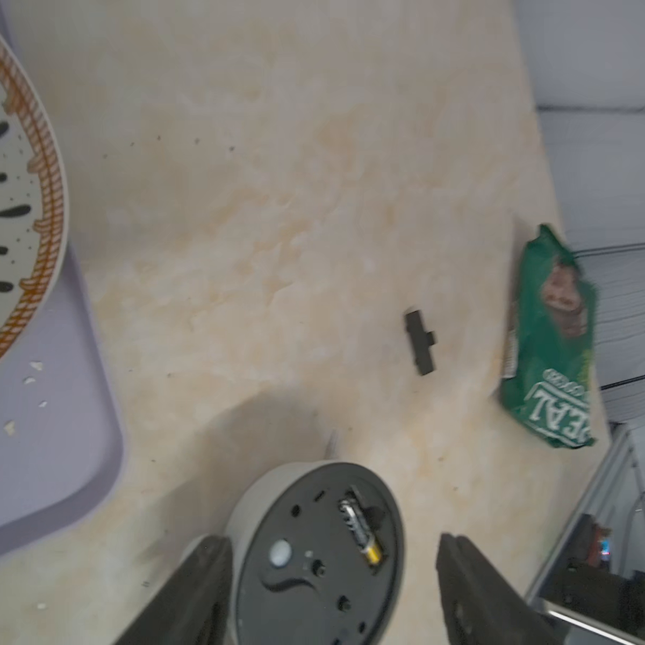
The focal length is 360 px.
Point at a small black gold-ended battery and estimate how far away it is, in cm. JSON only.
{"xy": [350, 507], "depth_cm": 21.8}
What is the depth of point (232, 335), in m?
0.237
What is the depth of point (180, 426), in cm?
21.4
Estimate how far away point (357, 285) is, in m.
0.304
